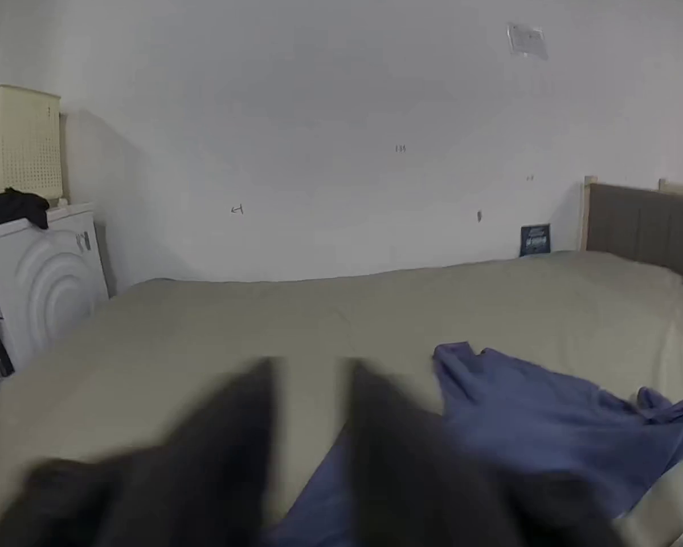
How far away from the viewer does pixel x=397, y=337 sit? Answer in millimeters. 741mm.
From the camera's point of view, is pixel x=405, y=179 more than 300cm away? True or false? False.
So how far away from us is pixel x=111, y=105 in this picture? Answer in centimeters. 97.2cm.
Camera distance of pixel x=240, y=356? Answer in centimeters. 67.7cm.
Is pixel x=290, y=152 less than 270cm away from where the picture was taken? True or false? True.
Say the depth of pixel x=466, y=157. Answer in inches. 46.6in.
